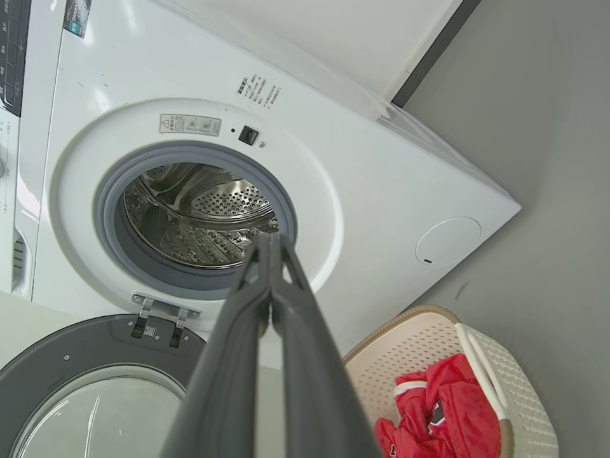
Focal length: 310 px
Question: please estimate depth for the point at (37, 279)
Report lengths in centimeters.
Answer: approximately 52.8 cm

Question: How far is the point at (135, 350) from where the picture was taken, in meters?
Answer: approximately 0.542 m

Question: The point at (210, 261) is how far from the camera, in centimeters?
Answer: approximately 69.7 cm

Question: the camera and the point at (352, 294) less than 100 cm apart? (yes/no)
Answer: yes

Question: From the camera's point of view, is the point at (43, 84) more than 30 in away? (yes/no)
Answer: no

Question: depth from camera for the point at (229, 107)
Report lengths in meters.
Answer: approximately 0.404 m

